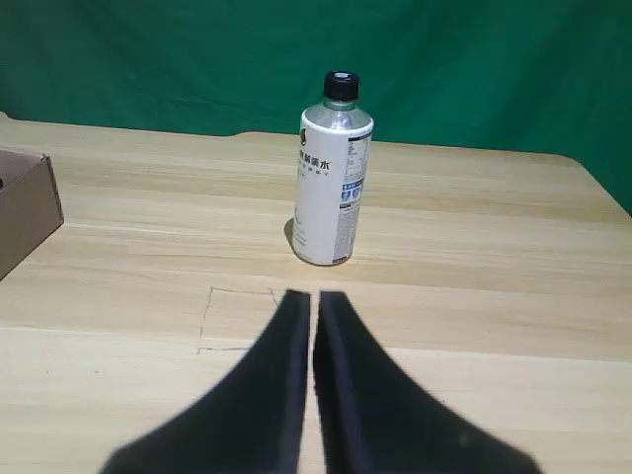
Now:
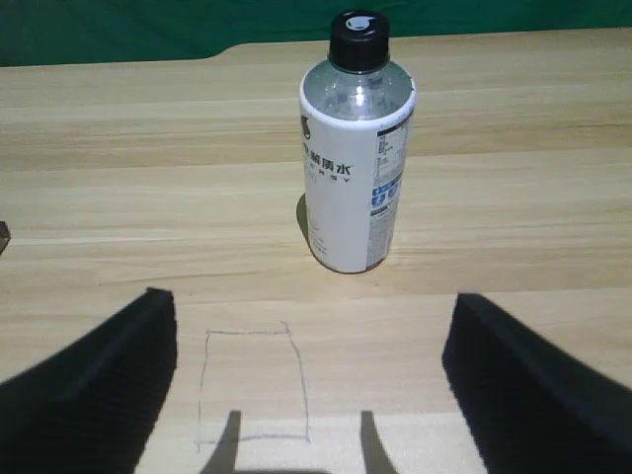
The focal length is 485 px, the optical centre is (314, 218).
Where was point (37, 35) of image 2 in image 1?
[101, 105]
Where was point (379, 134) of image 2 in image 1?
[349, 140]
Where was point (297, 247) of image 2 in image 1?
[283, 248]
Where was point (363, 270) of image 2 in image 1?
[331, 263]
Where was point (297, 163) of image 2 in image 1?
[288, 201]
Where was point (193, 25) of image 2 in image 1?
[219, 113]
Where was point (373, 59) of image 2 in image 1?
[348, 95]
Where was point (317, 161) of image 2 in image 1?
[308, 160]
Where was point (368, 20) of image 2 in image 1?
[347, 75]
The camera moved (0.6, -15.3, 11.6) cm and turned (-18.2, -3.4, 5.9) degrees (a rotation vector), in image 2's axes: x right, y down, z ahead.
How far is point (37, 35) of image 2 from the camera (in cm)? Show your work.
Same point in image 1: (101, 105)
Lens distortion: small
Without the rotation = (101, 105) rotated by (18.2, 3.4, -5.9) degrees = (90, -46)
Shift in y = -46 - 35 = -81 px
Pixels from centre = -46 - 218 = -264 px
Depth = (focal length · move down - pixels from centre · move ahead) / shift = (485 · (-15.3) - (-264) · 11.6) / (-81) = (-7420.5 - (-3062.4)) / (-81) = -4358.1 / (-81) = 53.8 cm
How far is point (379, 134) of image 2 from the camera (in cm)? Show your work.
Same point in image 1: (349, 140)
Lens distortion: small
Without the rotation = (349, 140) rotated by (18.2, 3.4, -5.9) degrees = (366, -39)
Shift in y = -39 - 134 = -173 px
Pixels from centre = -39 - 218 = -257 px
Depth = (focal length · move down - pixels from centre · move ahead) / shift = (485 · (-15.3) - (-257) · 11.6) / (-173) = (-7420.5 - (-2981.2)) / (-173) = -4439.3 / (-173) = 25.7 cm
